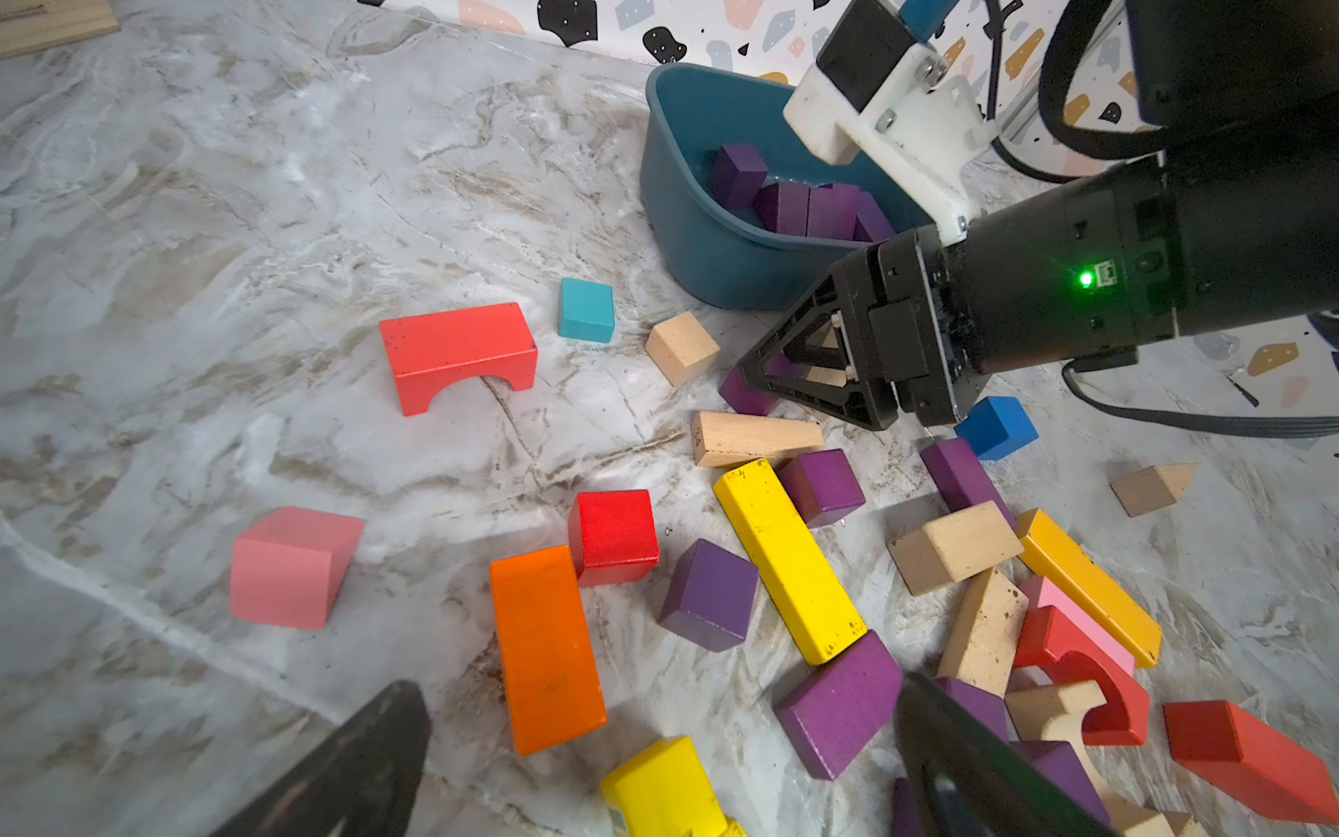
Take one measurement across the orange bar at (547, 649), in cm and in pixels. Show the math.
True span ≈ 2.8 cm
Endpoints: (502, 659), (589, 640)
Apparent span = sqrt((589 - 502)^2 + (659 - 640)^2) = 89 px
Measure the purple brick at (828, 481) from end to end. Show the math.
True span ≈ 3.3 cm
Endpoints: (793, 502), (851, 469)
Apparent span = sqrt((851 - 793)^2 + (502 - 469)^2) = 67 px
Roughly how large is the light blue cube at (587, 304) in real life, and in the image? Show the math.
True span ≈ 3.1 cm
Endpoints: (586, 340), (588, 282)
Apparent span = sqrt((588 - 586)^2 + (340 - 282)^2) = 58 px
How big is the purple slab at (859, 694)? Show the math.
True span ≈ 5.7 cm
Endpoints: (796, 750), (895, 663)
Apparent span = sqrt((895 - 796)^2 + (750 - 663)^2) = 132 px
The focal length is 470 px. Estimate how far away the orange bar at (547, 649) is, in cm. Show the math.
Distance = focal length * true span / apparent span = 470 * 2.8 / 89 = 14.8 cm
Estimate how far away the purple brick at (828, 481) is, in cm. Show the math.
Distance = focal length * true span / apparent span = 470 * 3.3 / 67 = 23.1 cm
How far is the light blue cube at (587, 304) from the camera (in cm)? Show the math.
Distance = focal length * true span / apparent span = 470 * 3.1 / 58 = 25.1 cm
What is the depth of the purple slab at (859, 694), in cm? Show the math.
Distance = focal length * true span / apparent span = 470 * 5.7 / 132 = 20.3 cm
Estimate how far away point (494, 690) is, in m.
0.170
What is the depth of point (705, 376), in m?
0.269
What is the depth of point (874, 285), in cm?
17.1
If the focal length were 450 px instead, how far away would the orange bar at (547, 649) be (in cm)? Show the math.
Distance = focal length * true span / apparent span = 450 * 2.8 / 89 = 14.2 cm
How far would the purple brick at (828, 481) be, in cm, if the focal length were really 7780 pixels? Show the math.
Distance = focal length * true span / apparent span = 7780 * 3.3 / 67 = 383.2 cm
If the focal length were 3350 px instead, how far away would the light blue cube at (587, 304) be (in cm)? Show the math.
Distance = focal length * true span / apparent span = 3350 * 3.1 / 58 = 179.1 cm
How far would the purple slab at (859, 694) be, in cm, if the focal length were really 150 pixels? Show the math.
Distance = focal length * true span / apparent span = 150 * 5.7 / 132 = 6.5 cm
